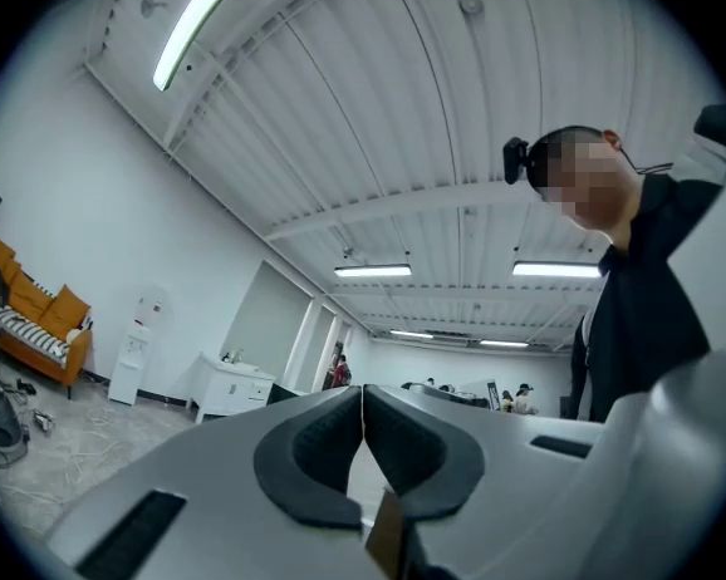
[request] Okay, point (303, 388) versus point (513, 260): which one's closer to the camera?
[reply] point (513, 260)
[request] How far from the camera would you say point (405, 126) is in centimeters? Number only.
[reply] 122
[request] 76 centimetres — is point (415, 142) closer than that to the camera? Reply YES or NO.
[reply] NO
[request] Depth reading at point (442, 129) in centimeters? Number only.
[reply] 116
[request] depth from camera for point (220, 280)
In centimeters, please. Number only.
[reply] 236
[request] For this image, determine the depth of point (421, 242). In centimeters, please. Number only.
[reply] 240
[request] Can you estimate how far point (303, 388) is from point (513, 260) in centimeters? Number only.
[reply] 464
